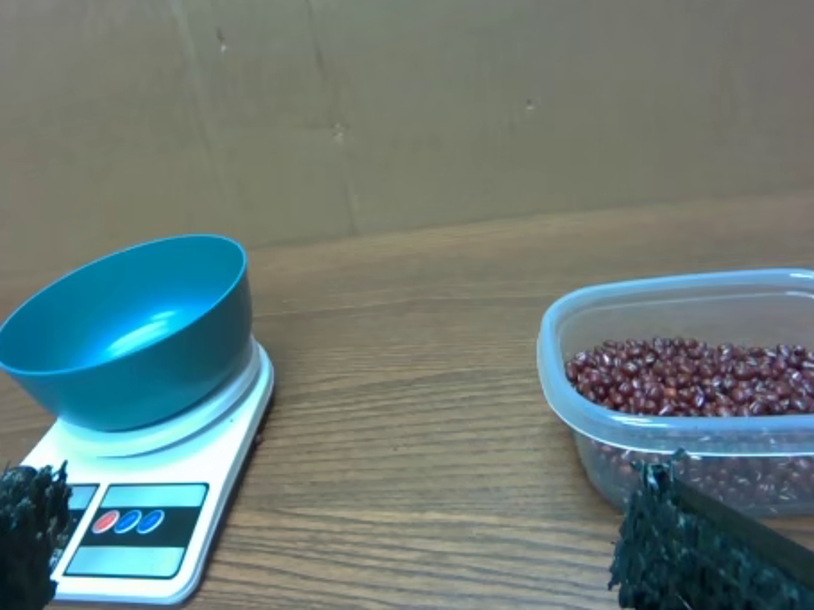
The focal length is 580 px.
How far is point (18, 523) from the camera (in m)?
0.08
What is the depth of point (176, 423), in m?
0.35
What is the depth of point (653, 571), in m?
0.09
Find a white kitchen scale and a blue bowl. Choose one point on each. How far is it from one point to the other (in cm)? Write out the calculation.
White kitchen scale: at (152, 476), depth ≈ 33.9 cm
Blue bowl: at (136, 376), depth ≈ 32.0 cm
Gap across the image ≈ 6.2 cm
Depth gap = 33.9 - 32.0 = 1.9 cm
Straight-line distance = √(gap across the image² + depth gap²) = √(6.2² + 1.9²) = 6.5 cm
